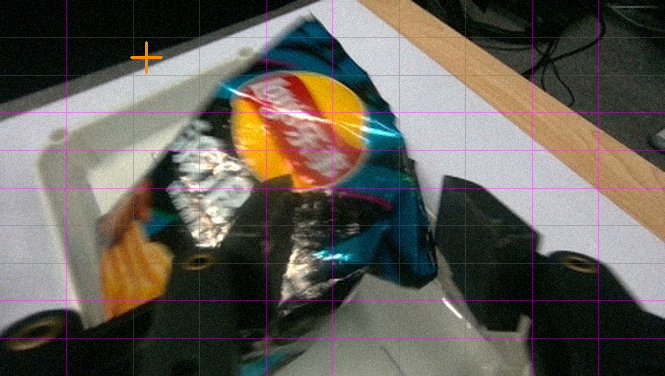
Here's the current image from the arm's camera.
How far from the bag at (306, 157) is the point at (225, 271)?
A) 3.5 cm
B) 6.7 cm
B
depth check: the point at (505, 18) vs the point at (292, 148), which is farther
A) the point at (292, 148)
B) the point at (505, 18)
B
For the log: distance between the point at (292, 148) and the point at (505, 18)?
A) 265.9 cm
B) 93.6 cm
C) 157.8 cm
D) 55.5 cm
C
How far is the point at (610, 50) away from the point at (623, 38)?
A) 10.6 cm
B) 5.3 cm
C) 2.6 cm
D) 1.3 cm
A
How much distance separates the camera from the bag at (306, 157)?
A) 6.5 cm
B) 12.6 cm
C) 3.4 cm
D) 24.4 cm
B
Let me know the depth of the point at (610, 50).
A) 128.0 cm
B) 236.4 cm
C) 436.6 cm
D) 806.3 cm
A
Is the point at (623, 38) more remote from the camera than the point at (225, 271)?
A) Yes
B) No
A
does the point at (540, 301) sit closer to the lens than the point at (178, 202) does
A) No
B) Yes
B
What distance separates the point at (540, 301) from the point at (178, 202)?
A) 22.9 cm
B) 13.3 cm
B
